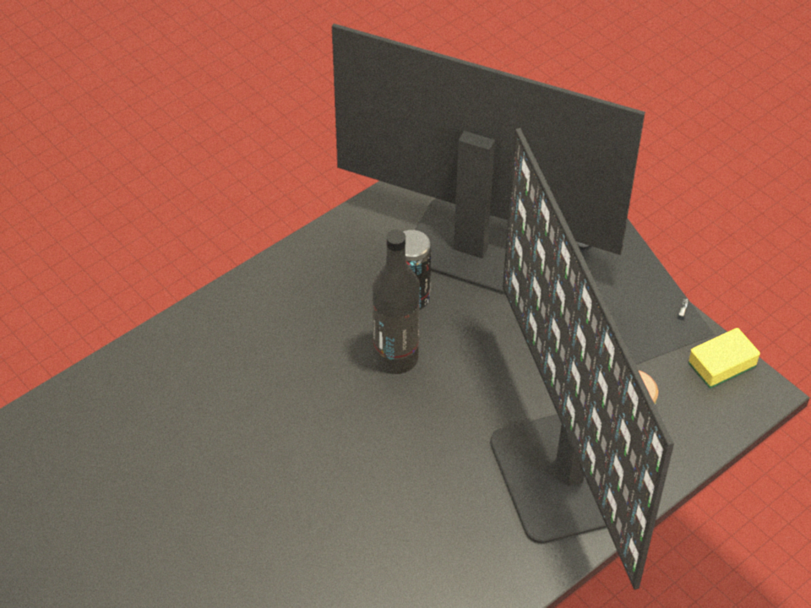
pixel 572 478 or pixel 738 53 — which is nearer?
pixel 572 478

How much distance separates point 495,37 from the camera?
14.025 feet

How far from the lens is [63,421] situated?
8.362 ft

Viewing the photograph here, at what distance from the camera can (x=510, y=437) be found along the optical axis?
252.1 cm

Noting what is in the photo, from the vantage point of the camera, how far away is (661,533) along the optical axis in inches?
128.83

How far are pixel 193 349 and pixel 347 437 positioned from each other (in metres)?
0.321

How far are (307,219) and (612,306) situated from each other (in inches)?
50.95

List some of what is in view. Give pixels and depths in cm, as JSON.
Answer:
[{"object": "sponge", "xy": [723, 358], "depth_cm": 259.1}]

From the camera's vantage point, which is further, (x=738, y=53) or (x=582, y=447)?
(x=738, y=53)

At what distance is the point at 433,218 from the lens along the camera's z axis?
282.7cm

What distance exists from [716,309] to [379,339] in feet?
4.420

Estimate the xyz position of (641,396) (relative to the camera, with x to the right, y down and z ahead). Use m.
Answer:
(0.300, 0.117, 1.984)

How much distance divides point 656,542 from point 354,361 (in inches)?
37.87

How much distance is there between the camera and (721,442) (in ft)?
8.297

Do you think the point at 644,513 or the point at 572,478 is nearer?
the point at 644,513

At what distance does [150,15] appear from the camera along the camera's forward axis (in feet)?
14.193

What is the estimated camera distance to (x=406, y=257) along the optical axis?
2596mm

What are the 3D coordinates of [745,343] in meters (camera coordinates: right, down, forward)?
(0.568, 0.066, 2.612)
